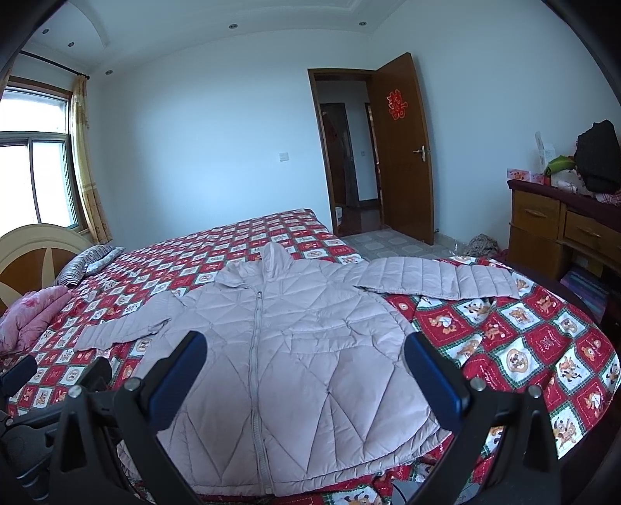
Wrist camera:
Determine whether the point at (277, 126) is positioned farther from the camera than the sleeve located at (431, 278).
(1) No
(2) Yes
(2)
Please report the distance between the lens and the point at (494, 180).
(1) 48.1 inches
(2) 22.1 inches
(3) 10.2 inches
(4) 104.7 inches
(1)
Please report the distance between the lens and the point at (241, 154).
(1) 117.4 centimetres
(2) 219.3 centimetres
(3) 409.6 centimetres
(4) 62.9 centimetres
(2)
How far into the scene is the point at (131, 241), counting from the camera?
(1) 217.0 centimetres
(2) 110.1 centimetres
(1)
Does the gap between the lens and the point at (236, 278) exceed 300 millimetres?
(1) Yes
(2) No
(1)
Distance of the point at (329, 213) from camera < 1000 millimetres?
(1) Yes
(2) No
(2)
